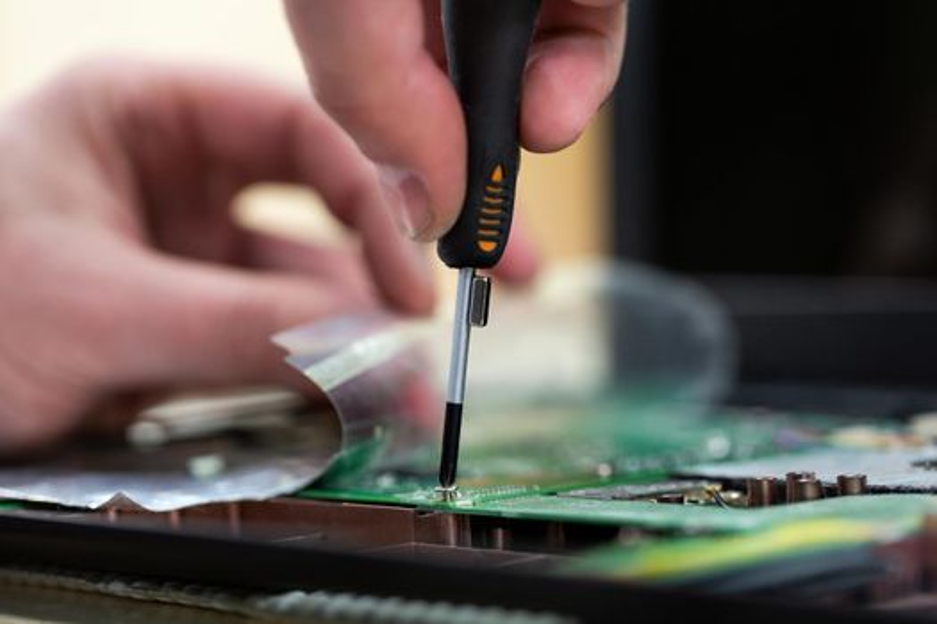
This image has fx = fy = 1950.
How far back from the lens is the metal screwdriver shaft at (456, 382)? Round it.
~15 inches.
